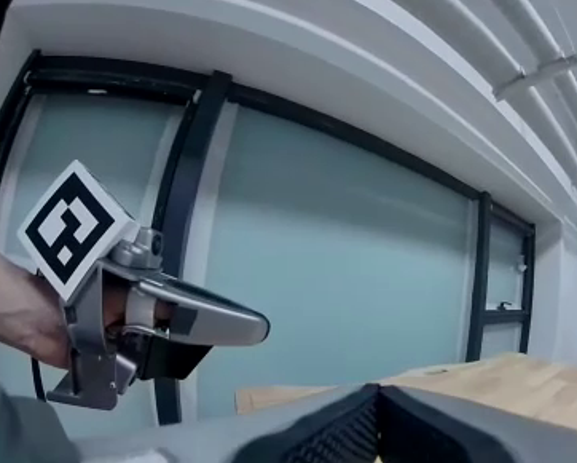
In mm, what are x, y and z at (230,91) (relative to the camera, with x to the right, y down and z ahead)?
(-265, -572, 1002)

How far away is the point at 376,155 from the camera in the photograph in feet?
4.026

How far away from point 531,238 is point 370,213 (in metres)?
1.863

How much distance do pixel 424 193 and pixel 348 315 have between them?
86.1 centimetres

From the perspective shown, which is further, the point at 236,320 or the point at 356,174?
the point at 356,174

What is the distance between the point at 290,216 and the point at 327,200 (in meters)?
0.192

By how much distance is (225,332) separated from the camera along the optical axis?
169mm

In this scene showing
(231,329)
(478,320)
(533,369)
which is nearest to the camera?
(231,329)

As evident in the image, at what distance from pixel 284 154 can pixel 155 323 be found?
103.1 centimetres

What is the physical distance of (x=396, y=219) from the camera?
1.212 m

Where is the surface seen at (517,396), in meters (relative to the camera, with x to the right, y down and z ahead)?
(0.652, 0.500, 0.398)

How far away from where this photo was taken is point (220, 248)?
0.993 meters

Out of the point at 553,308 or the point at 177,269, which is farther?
the point at 553,308

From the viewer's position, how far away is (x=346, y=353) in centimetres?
104.8

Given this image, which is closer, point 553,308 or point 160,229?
point 160,229

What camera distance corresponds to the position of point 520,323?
142.6 centimetres

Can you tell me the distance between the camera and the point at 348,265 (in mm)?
1110

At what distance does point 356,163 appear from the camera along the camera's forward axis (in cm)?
119.0

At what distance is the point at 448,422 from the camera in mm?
51

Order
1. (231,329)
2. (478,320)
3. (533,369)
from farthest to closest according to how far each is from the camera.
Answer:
(478,320)
(533,369)
(231,329)

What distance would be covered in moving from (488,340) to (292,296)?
1.594 m

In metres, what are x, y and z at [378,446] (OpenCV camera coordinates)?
(0.034, 0.098, 0.080)

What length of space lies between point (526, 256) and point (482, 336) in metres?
1.122
